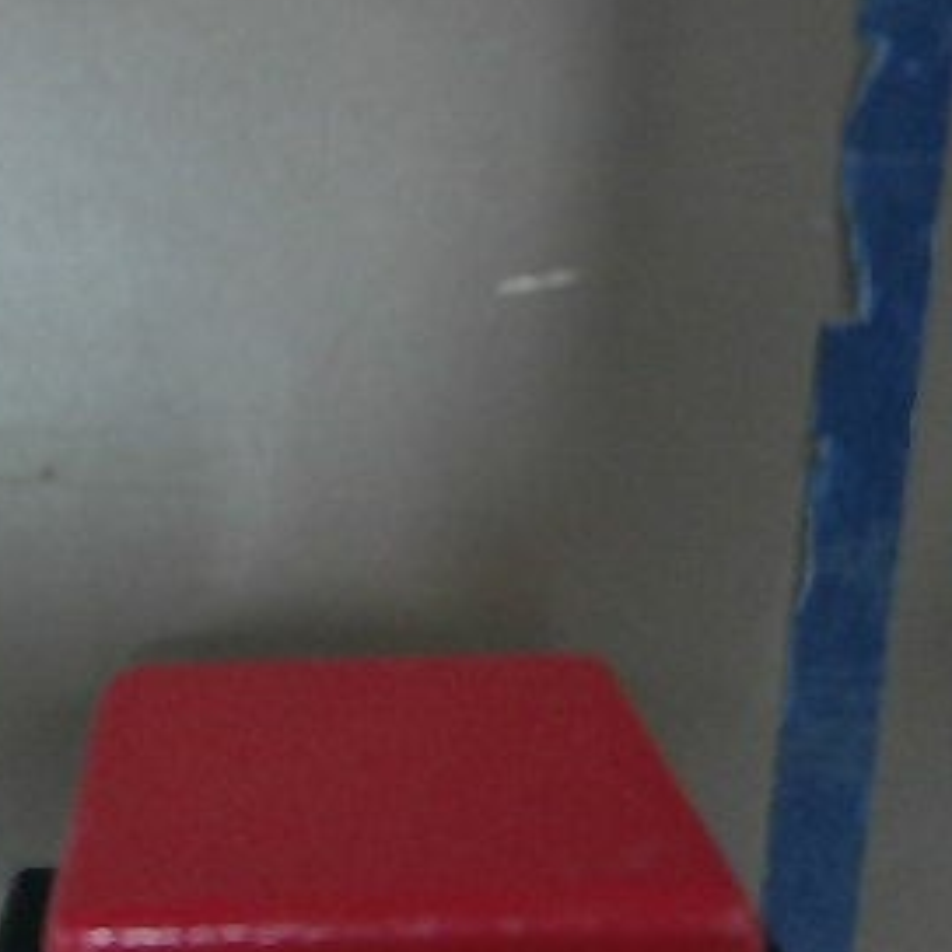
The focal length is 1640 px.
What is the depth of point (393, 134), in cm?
16.3
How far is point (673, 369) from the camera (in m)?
0.167
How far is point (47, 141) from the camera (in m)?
0.164
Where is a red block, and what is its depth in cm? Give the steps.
Location: (404, 932)
Endpoints: (50, 929), (757, 929)
Size in pixels = 757 - 50 = 707 px
Physical size ≈ 5.1 cm
Distance from the camera = focal length * physical size / size in pixels = 1640 * 5.1 / 707 = 11.8 cm
